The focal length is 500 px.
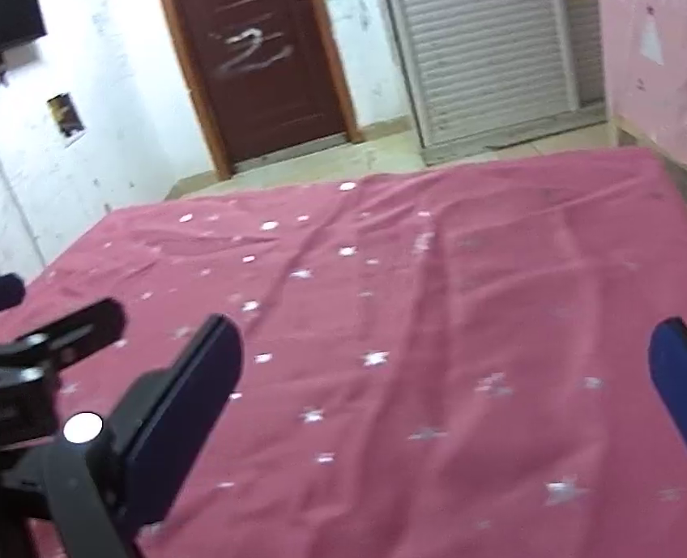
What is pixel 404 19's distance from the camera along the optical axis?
6.172 ft

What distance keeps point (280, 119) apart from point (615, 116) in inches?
74.20

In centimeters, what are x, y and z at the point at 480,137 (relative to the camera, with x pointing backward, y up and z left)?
(-218.2, 65.4, -63.0)

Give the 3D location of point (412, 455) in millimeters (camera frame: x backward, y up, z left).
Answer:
(-190, -71, -25)

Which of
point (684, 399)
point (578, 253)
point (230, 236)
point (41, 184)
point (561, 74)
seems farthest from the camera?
point (561, 74)

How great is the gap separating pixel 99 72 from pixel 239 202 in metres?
2.292

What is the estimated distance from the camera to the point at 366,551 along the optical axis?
6.32 inches

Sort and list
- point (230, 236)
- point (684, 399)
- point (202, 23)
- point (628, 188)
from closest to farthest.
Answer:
1. point (684, 399)
2. point (628, 188)
3. point (230, 236)
4. point (202, 23)

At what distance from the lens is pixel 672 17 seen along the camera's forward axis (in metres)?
1.012

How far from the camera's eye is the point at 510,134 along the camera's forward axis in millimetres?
2145

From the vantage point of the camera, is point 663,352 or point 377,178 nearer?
point 663,352

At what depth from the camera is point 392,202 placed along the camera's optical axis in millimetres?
370

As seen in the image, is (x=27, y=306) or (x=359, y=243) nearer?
(x=359, y=243)

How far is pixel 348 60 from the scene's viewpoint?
2537 mm

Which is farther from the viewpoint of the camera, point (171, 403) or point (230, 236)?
point (230, 236)

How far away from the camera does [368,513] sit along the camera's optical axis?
174 millimetres

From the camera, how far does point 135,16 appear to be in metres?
2.397

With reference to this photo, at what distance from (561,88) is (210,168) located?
207.7 centimetres

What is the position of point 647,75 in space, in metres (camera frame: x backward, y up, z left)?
(-1.224, 0.605, -0.919)

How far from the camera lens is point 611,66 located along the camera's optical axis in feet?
4.668

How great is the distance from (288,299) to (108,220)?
35.5 cm

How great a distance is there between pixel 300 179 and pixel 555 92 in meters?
1.351

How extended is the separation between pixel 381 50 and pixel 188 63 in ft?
3.675
